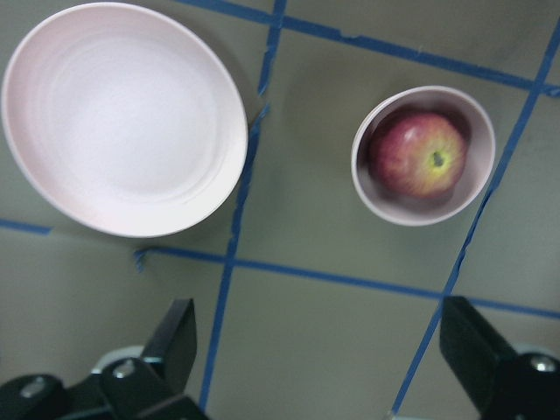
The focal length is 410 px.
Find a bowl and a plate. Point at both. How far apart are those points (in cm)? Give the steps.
Bowl: at (403, 210), depth ≈ 36.1 cm
Plate: at (125, 120), depth ≈ 35.9 cm
Difference in the image plane ≈ 25.7 cm
Depth difference = 36.1 − 35.9 = 0.2 cm
Straight-line distance = √(difference in the image plane² + depth difference²) = √(25.7² + 0.2²) = 25.7 cm
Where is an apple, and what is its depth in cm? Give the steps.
Pixel: (418, 149)
Edge pixels: (371, 144), (465, 163)
Size in the image = √((465 − 371)² + (163 − 144)²) = 96 px
Physical size ≈ 7.6 cm
Depth = focal length × physical size / size in the image = 410 × 7.6 / 96 = 32.5 cm
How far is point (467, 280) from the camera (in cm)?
44.8
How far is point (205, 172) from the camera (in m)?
0.376
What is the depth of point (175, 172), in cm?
37.9
